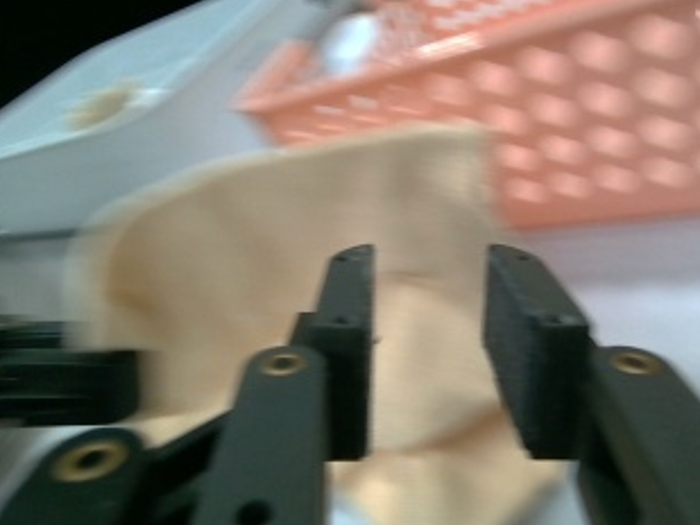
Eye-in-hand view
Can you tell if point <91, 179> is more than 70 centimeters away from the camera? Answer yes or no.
No
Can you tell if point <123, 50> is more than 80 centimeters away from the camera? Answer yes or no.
No
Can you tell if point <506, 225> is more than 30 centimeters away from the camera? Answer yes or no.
No
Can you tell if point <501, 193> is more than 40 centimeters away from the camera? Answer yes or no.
No
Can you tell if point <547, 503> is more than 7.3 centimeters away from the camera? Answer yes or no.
Yes
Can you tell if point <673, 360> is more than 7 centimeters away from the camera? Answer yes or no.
Yes
